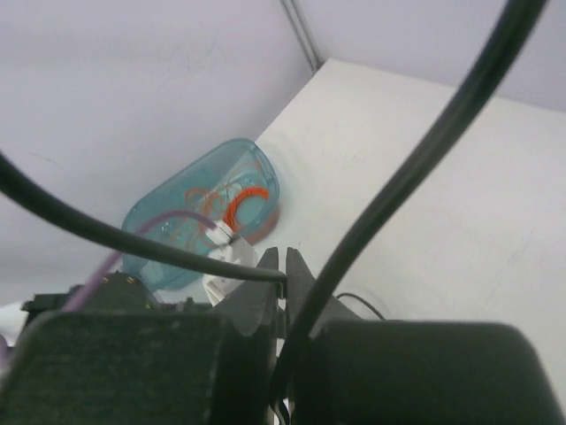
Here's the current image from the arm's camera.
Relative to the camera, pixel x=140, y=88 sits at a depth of 0.68 metres.
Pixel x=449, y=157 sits 0.61 metres from the camera.
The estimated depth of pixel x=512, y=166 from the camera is 0.55 metres.
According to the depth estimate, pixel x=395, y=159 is 0.65 metres from the camera.
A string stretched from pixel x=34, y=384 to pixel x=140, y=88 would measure 0.75 metres.
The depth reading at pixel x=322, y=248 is 0.63 metres.
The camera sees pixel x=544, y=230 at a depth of 0.49 metres.
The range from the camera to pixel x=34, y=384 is 0.03 metres.
